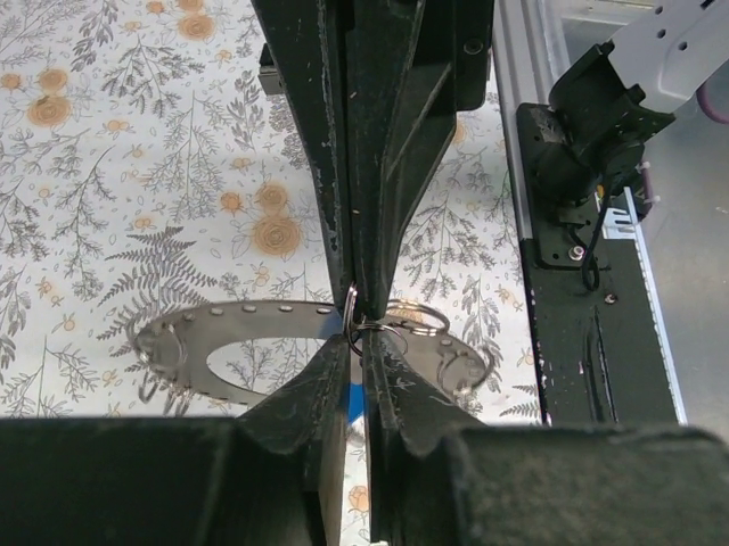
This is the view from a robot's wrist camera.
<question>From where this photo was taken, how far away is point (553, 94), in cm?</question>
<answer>42 cm</answer>
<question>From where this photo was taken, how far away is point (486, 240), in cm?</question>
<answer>48 cm</answer>
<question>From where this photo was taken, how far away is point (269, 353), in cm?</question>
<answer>41 cm</answer>
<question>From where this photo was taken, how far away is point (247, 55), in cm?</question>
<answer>54 cm</answer>
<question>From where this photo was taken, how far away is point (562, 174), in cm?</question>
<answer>47 cm</answer>
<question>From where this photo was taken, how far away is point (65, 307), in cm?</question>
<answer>41 cm</answer>
